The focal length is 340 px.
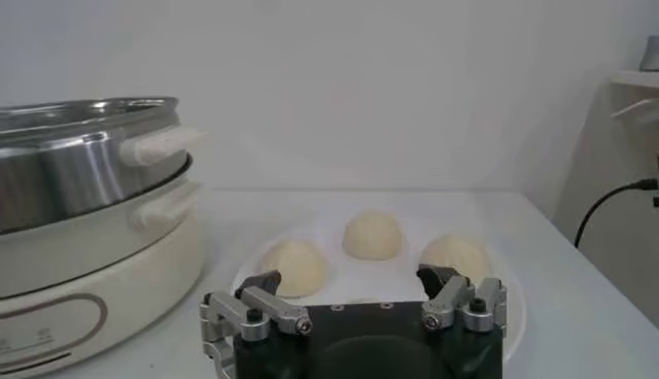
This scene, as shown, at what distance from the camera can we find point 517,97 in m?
0.61

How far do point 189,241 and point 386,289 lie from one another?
24.0 cm

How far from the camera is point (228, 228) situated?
0.57 m

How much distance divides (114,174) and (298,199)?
0.40 meters

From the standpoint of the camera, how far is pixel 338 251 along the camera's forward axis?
0.48 metres

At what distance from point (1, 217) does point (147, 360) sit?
167mm

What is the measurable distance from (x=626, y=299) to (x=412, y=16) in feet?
1.64

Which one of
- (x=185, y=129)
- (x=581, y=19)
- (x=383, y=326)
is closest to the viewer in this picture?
(x=383, y=326)

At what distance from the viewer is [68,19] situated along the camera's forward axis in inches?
24.98

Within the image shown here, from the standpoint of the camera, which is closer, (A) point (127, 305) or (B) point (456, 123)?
(A) point (127, 305)

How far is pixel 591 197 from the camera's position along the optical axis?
2.183ft

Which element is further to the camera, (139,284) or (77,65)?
(77,65)

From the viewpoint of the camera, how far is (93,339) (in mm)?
309

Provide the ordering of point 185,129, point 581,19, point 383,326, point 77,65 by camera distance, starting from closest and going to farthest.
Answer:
point 383,326 → point 185,129 → point 581,19 → point 77,65

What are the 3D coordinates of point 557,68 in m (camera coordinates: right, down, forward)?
(0.390, -0.220, 0.581)

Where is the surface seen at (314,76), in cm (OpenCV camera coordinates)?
(-3.3, -22.1, 63.0)

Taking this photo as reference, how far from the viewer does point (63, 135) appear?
272 mm

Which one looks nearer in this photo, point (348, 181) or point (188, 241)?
point (188, 241)

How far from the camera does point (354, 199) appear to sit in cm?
67.5

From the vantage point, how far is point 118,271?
1.028 ft

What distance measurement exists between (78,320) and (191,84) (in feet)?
1.61

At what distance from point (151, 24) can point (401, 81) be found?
18.61 inches

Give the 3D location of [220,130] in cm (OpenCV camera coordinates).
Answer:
(-22.8, -13.4, 69.2)
